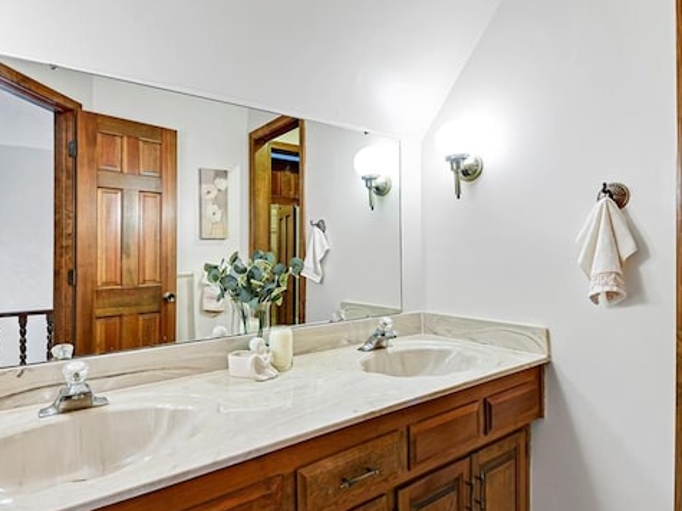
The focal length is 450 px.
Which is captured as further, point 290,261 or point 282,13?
point 290,261

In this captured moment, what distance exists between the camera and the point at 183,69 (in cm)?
147

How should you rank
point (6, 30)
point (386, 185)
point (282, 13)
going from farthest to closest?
point (386, 185), point (282, 13), point (6, 30)

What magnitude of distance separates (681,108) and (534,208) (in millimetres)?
544

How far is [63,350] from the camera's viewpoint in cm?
121

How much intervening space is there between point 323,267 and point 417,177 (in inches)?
27.4

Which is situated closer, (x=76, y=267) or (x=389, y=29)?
(x=76, y=267)

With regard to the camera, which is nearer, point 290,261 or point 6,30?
point 6,30

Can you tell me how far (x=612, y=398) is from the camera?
1.71 m

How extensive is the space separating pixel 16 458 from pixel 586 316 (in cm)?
183

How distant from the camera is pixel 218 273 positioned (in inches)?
63.5

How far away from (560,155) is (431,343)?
0.92 meters

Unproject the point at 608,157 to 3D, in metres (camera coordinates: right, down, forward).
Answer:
(0.94, -0.35, 1.70)

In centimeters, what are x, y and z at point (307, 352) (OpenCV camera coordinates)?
(-14, 39, 184)

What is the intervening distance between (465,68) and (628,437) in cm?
157

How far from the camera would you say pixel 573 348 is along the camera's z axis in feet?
5.89

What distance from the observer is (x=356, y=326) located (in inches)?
80.1

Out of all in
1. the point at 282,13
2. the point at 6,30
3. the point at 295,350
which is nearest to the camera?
the point at 6,30

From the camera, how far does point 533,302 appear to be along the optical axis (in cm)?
190

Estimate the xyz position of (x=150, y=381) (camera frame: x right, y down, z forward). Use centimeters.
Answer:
(-60, 40, 139)

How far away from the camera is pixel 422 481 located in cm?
138

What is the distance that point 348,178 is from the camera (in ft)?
6.87

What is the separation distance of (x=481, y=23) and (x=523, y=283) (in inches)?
43.4
